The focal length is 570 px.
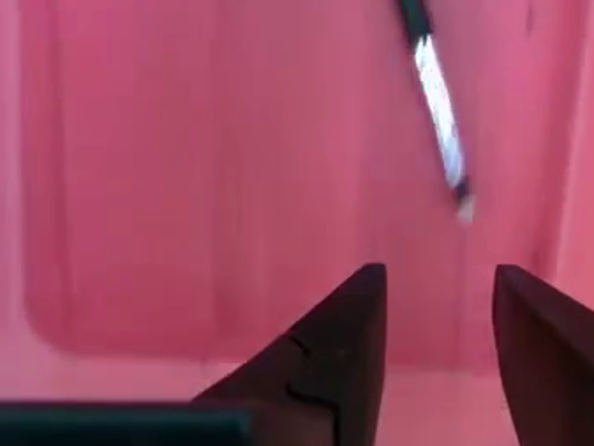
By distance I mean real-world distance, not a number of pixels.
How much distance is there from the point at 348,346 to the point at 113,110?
129mm

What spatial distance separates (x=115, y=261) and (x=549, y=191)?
136 mm

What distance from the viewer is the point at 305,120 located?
17.2cm

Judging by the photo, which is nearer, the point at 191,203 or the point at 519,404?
the point at 519,404

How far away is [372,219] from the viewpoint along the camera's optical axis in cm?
17.7

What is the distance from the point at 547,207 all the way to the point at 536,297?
9.9cm

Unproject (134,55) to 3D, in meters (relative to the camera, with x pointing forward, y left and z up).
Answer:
(0.172, 0.046, 0.049)

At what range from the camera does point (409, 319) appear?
0.183 meters

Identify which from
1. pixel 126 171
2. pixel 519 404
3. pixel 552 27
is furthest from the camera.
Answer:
pixel 126 171

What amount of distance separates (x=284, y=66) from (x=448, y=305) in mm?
91

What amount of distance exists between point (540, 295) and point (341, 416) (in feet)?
0.127

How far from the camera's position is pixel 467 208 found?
0.174 meters

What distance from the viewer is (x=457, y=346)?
184 mm

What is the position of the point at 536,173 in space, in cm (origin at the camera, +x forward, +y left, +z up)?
(17.0, -7.5, 1.5)

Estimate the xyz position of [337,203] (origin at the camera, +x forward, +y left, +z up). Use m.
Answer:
(0.177, -0.013, 0.006)

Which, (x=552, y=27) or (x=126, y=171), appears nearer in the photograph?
(x=552, y=27)

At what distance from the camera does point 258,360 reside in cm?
7.1

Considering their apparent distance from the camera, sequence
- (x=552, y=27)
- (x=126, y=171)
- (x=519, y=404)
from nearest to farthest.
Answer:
(x=519, y=404), (x=552, y=27), (x=126, y=171)

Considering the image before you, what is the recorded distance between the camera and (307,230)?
0.589 feet

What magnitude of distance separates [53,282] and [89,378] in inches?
1.25

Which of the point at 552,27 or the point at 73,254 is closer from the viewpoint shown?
the point at 552,27

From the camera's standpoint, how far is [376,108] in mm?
169

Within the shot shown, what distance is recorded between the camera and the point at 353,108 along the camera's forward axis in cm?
17.0
